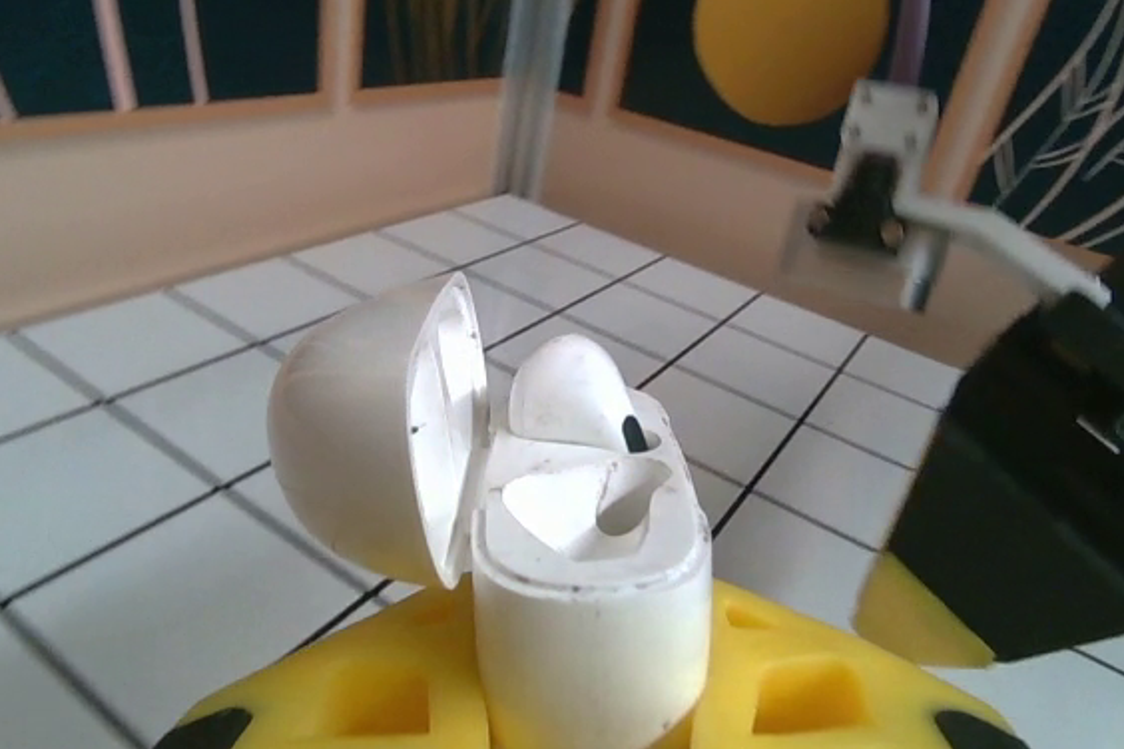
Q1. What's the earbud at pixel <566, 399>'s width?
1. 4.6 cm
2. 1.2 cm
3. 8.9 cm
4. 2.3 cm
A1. 2.

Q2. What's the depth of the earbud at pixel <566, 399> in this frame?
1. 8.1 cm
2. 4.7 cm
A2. 1.

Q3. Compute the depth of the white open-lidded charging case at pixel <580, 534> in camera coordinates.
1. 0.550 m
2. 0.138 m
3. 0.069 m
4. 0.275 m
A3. 3.

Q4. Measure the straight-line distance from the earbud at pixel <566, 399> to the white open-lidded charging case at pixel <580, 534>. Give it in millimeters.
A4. 17 mm

